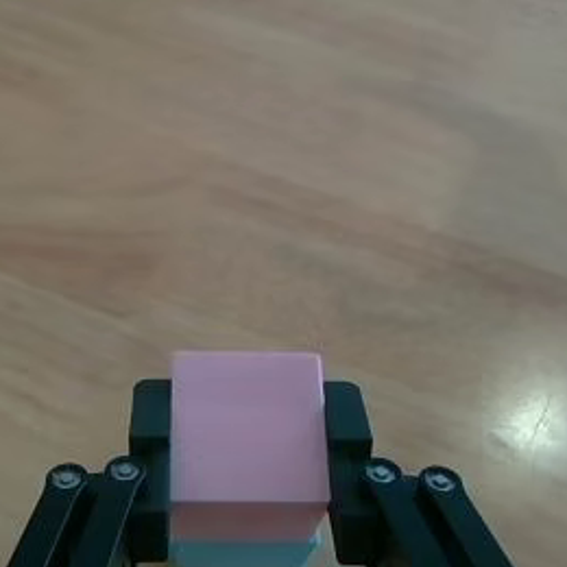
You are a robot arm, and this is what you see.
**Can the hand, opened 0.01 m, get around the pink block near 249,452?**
No.

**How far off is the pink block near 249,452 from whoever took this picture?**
Approximately 0.156 m.

